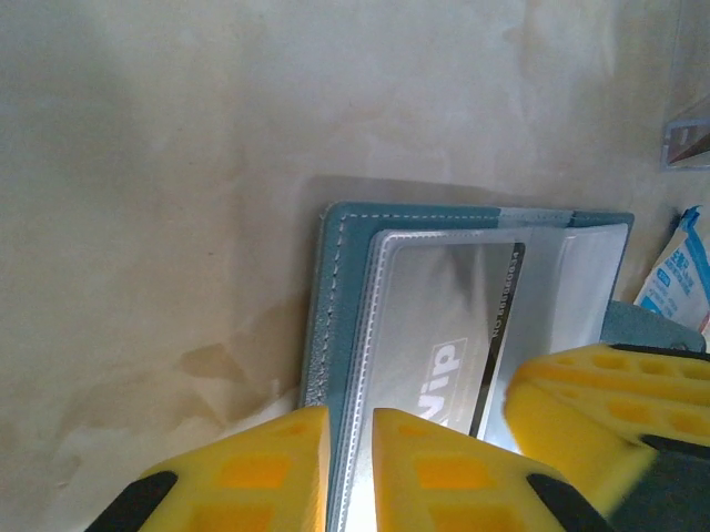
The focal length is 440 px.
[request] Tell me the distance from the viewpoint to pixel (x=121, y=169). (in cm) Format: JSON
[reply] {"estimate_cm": 6.8}
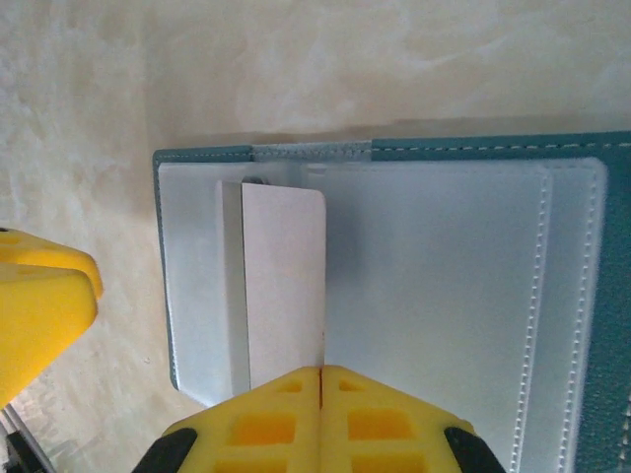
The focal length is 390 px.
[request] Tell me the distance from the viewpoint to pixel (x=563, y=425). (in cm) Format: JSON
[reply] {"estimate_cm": 8.0}
